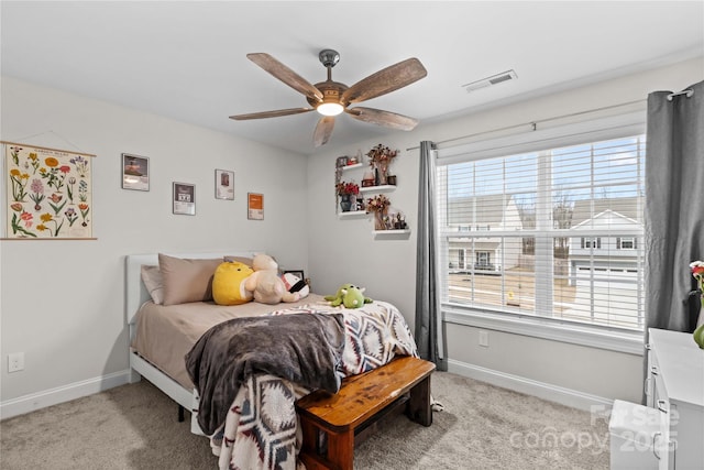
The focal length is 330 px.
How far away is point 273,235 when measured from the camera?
4.14 metres

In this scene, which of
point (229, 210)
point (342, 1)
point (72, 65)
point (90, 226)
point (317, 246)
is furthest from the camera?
point (317, 246)

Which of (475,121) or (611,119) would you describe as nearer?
(611,119)

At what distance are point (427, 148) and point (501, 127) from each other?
662mm

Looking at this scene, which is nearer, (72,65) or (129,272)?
(72,65)

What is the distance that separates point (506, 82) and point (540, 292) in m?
1.69

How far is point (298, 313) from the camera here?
7.40 feet

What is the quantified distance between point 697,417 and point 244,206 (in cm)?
373

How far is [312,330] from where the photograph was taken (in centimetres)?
192

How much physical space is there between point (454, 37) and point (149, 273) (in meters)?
2.97

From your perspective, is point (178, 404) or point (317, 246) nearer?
point (178, 404)

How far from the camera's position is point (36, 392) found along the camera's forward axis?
2.50m

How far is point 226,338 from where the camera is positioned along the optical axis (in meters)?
1.80

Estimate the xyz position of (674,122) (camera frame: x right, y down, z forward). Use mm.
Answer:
(2045, -711, 2121)

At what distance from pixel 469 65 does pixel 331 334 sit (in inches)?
78.2

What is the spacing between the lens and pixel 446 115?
313 centimetres

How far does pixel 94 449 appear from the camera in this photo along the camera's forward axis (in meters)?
2.02

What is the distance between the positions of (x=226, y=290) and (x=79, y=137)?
66.7 inches

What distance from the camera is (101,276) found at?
9.20 ft

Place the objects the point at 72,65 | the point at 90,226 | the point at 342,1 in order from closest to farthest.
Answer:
the point at 342,1 → the point at 72,65 → the point at 90,226

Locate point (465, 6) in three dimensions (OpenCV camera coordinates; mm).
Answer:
(574, -1154, 1689)

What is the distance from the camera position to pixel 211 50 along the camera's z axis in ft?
6.75

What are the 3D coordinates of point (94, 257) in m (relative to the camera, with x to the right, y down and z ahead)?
(-2.13, 0.18, 2.76)
